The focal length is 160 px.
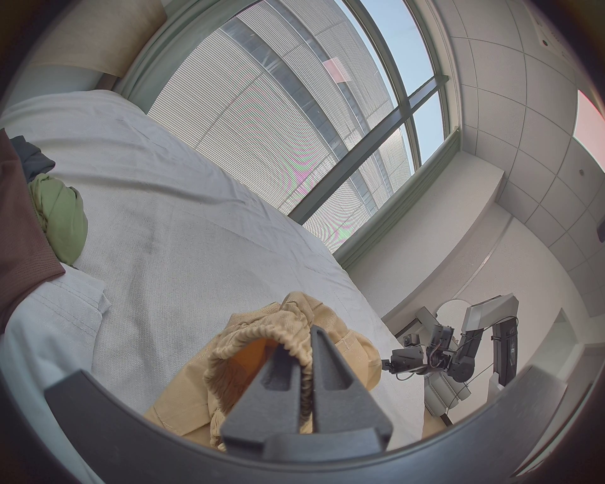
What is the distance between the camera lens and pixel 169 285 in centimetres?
18.3

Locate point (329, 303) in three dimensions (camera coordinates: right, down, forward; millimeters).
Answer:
(97, 217, 556)

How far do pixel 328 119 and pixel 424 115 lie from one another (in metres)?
1.42

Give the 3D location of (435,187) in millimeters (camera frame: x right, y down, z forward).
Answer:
(1867, -768, 1823)

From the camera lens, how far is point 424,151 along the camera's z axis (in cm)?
168.9

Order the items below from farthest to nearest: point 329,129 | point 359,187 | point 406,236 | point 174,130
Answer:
point 406,236 > point 359,187 > point 329,129 > point 174,130

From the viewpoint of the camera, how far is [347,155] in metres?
1.36

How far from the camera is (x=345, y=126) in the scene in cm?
119.2

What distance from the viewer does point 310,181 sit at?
1401mm

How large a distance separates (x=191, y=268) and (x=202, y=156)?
2.624 ft

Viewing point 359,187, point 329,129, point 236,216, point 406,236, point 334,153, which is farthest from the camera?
point 406,236

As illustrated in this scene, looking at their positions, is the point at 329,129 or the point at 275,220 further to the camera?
the point at 329,129

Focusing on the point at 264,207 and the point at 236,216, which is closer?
the point at 236,216

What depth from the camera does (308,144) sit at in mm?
1173

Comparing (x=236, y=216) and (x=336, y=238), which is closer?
(x=236, y=216)

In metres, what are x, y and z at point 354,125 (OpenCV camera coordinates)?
(0.463, -1.037, 1.214)

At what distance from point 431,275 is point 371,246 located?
86.5cm

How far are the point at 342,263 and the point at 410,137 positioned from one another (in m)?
1.71

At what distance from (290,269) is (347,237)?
1550mm

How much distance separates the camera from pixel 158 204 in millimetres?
259

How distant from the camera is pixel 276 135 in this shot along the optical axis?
102.6 centimetres

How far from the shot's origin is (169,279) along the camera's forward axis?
189 mm

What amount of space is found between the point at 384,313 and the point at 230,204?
1.94 meters
